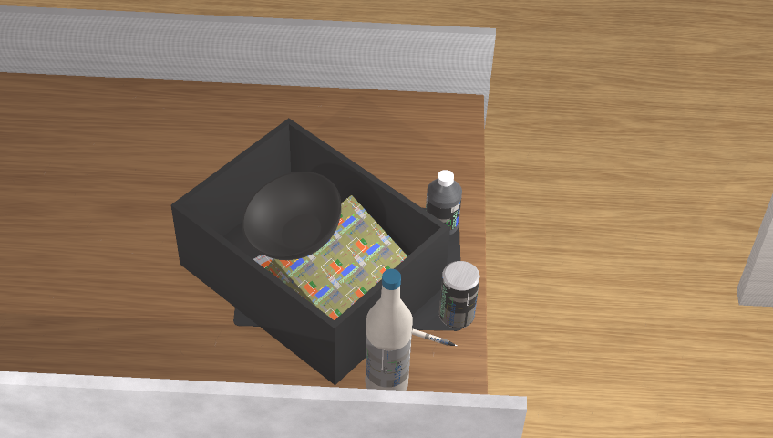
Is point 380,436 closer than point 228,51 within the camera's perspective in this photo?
Yes

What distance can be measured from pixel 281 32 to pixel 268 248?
0.56 meters

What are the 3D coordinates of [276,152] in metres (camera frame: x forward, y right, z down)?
(2.464, -0.210, -0.126)

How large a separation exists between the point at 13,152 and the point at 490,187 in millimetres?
1354

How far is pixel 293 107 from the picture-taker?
2.71 m

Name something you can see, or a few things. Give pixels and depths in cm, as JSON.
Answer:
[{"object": "box", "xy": [342, 263], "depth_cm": 233.5}]

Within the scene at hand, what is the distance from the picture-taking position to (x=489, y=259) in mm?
3316

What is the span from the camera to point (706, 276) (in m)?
3.30

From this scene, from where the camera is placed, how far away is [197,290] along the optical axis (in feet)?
7.85

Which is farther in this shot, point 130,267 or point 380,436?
point 130,267

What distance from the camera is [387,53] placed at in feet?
8.78

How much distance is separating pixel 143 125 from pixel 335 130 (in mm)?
398

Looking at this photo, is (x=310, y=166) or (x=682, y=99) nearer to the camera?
(x=310, y=166)

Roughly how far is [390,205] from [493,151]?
4.100 ft

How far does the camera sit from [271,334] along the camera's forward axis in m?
2.33

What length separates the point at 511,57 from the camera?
381.7 centimetres

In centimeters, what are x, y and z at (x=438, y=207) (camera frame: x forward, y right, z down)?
(243.3, 9.7, -2.1)

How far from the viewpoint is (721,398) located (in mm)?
3059
